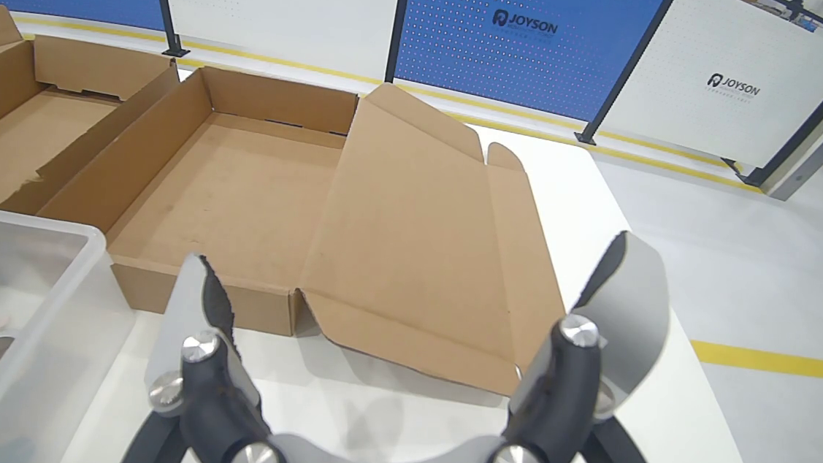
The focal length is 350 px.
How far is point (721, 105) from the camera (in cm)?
216.3
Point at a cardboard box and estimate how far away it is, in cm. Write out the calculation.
Position in the image: (413, 250)
Opposite edges: (96, 156), (551, 263)
Size in the image = sqrt((551 - 96)^2 + (263 - 156)^2) = 467 px
Actual size: about 48.2 cm
Depth = focal length * actual size / size in the image = 350 * 48.2 / 467 = 36.1 cm
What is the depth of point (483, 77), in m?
2.274
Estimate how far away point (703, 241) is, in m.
1.809
